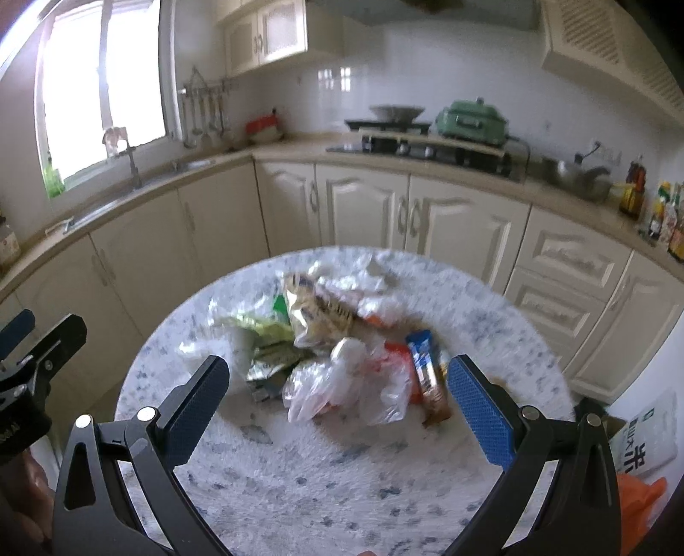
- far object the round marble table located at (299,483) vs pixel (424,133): pixel (424,133)
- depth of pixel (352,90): 46.4 in
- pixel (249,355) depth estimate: 10.5 in
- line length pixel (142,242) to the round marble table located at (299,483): 40.5 in
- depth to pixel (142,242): 32.4 in
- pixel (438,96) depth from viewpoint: 37.7 in
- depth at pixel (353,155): 33.1 in
